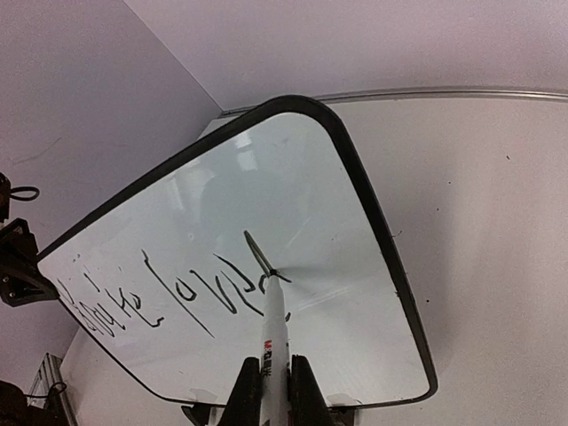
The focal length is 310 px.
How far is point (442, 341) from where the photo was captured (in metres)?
0.207

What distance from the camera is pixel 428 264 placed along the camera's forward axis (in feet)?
0.825

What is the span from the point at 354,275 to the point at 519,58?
37.9cm

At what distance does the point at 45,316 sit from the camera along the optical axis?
51.4 centimetres

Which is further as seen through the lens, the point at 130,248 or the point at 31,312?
the point at 31,312

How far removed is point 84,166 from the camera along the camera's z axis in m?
0.550

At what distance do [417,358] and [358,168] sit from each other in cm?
11.7

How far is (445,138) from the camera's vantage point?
315mm

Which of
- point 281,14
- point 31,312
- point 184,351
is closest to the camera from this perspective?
point 184,351

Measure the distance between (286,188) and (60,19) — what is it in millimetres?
686

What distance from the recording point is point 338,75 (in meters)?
0.480

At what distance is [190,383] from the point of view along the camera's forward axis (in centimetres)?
24.0

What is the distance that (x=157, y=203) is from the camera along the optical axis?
138 mm

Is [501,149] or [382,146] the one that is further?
[382,146]

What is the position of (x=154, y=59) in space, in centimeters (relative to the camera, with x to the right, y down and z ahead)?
(-28.6, -36.2, 61.4)

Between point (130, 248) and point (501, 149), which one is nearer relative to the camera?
point (130, 248)

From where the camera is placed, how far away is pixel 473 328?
0.648 ft

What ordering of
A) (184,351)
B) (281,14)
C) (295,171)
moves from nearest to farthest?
(295,171) < (184,351) < (281,14)

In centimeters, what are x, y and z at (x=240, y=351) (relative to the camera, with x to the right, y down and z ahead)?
(-2.4, 8.9, 18.5)

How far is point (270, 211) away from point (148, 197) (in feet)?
0.203

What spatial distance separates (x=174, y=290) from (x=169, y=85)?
0.630 meters

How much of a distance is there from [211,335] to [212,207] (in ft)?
0.331

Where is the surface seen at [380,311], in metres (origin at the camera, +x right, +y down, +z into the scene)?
(0.049, 0.047, 0.135)
